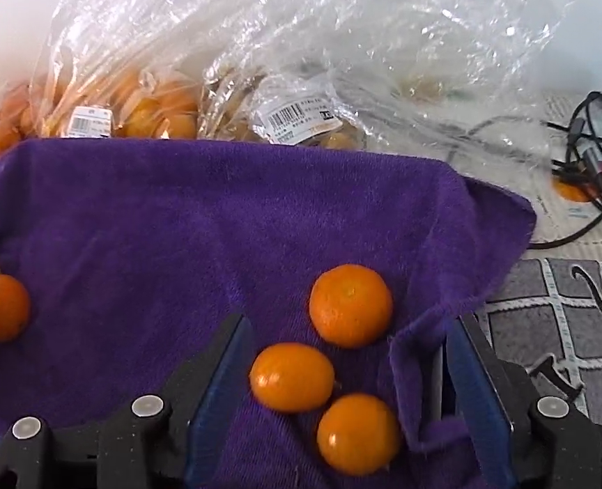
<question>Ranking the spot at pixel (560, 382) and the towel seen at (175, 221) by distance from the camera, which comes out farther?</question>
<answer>towel seen at (175, 221)</answer>
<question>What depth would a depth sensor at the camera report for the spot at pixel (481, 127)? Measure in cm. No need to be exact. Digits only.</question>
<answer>29</answer>
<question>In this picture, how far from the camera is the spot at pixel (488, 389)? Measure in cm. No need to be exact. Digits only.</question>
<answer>8</answer>
